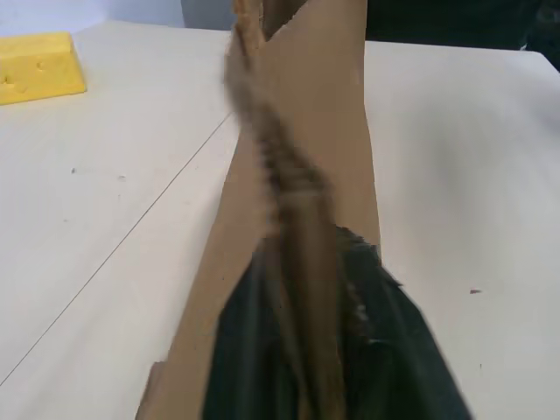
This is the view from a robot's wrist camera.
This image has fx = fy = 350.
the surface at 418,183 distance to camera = 29 cm.
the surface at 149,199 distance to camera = 27 cm.
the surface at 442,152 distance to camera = 32 cm.
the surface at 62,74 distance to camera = 40 cm.
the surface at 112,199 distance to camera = 27 cm.
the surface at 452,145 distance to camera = 33 cm.
